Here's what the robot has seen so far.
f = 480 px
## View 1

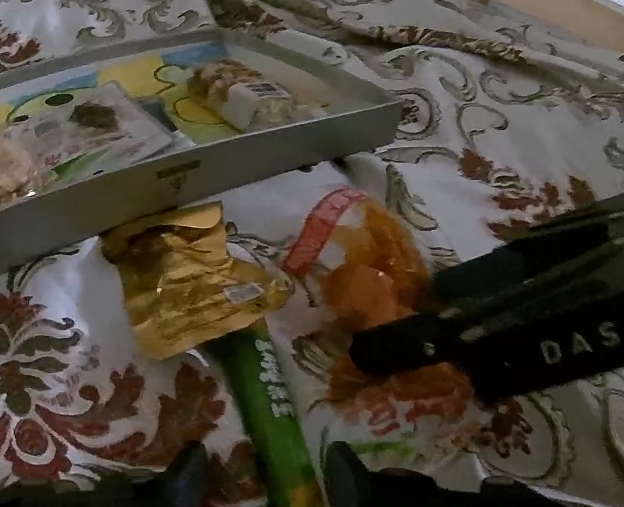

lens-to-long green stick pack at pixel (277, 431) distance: 16.5 cm.
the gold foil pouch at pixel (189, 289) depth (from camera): 20.1 cm.
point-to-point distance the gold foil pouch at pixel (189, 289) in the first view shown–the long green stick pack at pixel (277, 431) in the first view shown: 7.3 cm.
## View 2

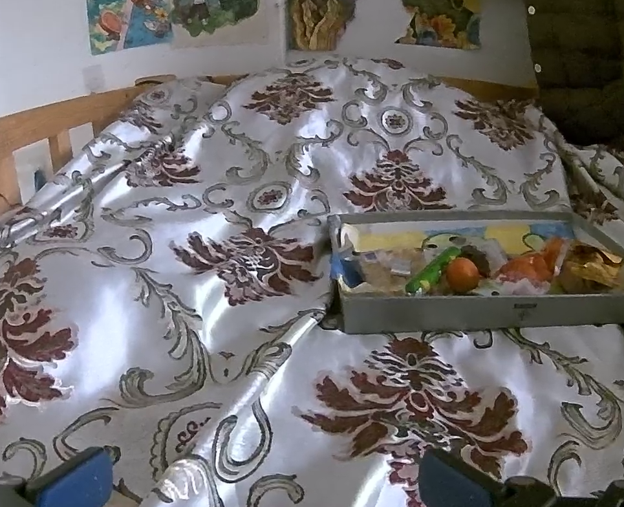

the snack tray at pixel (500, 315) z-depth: 41.4 cm.
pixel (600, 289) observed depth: 42.5 cm.
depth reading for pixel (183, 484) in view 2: 21.0 cm.
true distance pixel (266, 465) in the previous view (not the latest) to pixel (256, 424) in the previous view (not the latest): 1.7 cm.
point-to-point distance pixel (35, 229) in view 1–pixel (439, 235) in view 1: 20.7 cm.
